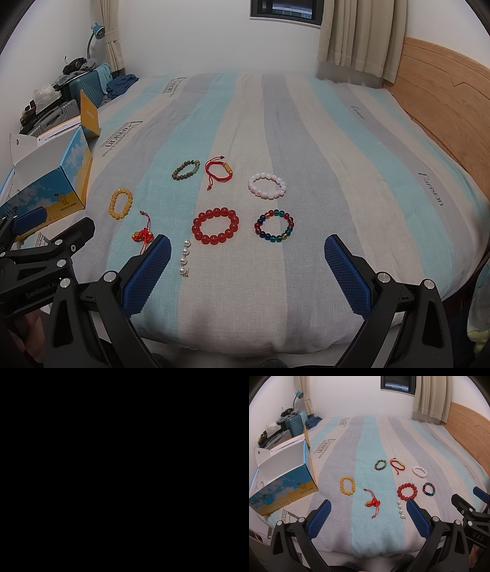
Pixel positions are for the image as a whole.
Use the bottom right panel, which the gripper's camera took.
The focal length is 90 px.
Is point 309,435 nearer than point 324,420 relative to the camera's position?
Yes

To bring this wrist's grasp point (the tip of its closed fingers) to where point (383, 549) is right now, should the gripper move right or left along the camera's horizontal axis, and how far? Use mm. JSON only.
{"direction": "right", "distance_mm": 36}

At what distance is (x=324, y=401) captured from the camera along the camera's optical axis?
85.1 centimetres

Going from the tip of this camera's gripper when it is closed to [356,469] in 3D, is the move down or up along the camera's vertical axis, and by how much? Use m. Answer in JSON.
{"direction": "up", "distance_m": 0.056}

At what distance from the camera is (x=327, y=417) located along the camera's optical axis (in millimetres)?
1036

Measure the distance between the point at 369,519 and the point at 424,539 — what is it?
0.17 metres

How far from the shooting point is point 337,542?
182 millimetres

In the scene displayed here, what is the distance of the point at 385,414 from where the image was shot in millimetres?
1050

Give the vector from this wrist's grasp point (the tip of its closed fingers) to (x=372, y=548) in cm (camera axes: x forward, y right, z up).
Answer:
(4.5, 0.9, -14.6)

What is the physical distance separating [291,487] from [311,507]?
0.294ft

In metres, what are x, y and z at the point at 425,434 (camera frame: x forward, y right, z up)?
(0.776, 0.593, 0.435)

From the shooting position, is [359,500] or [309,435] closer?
[359,500]

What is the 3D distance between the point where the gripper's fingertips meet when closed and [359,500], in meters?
0.15

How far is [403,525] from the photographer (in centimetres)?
21.8

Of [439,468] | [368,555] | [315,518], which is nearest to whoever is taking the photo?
[315,518]

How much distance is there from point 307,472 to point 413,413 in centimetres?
142.4

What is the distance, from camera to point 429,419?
1031mm

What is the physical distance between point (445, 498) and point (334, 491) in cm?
41.8

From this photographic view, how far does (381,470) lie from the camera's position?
14.30 inches

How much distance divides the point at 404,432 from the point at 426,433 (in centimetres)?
33.0

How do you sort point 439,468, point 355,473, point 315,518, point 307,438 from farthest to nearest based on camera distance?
point 307,438, point 439,468, point 355,473, point 315,518

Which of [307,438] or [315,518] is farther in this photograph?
[307,438]

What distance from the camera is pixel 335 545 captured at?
6.92 inches

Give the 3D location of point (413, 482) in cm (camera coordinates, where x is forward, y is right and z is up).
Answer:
(32.3, 17.1, -2.7)

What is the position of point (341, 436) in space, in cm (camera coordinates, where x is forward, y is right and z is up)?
(64.0, -20.5, 29.3)

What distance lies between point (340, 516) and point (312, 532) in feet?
0.63

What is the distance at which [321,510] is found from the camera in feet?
0.26
